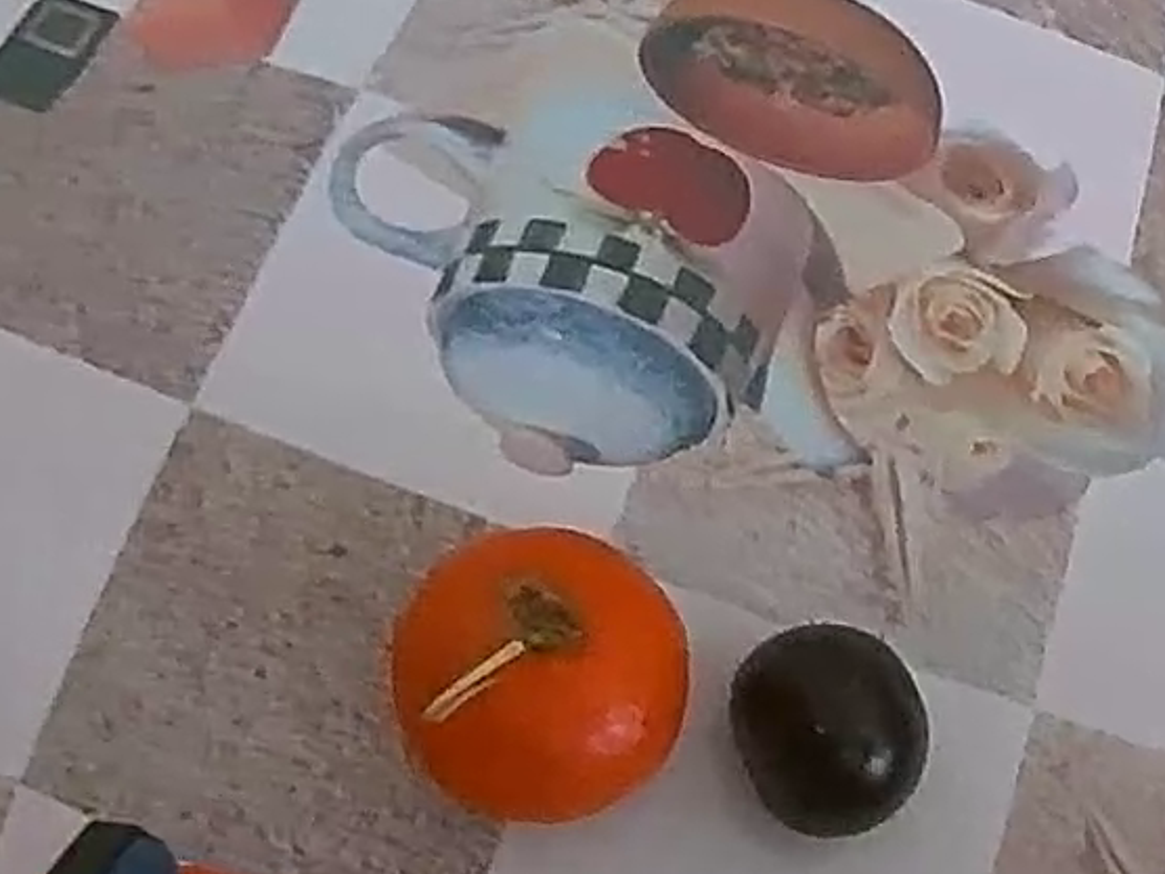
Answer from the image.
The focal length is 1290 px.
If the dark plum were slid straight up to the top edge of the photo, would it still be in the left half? No
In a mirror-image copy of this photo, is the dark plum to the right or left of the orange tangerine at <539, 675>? Left
